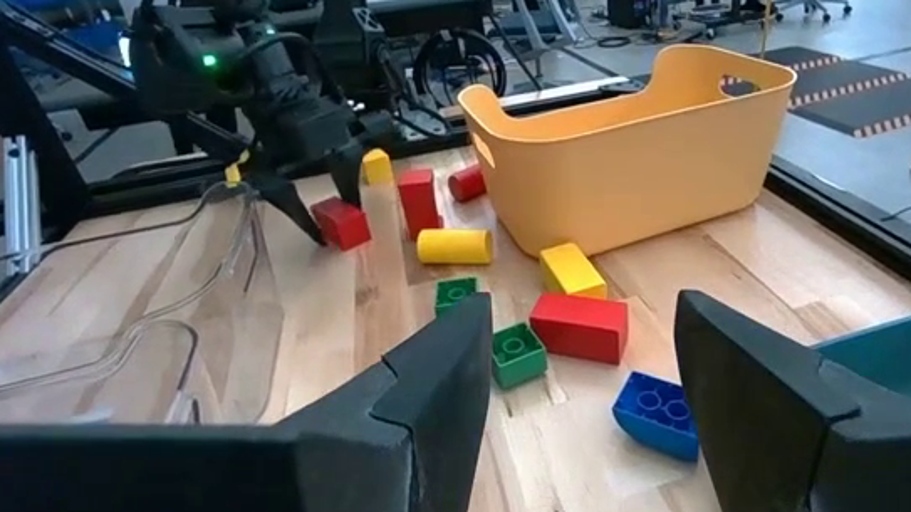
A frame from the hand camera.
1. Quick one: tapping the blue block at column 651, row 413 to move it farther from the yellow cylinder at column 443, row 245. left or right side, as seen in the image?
Left.
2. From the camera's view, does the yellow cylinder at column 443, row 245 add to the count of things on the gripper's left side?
Yes.
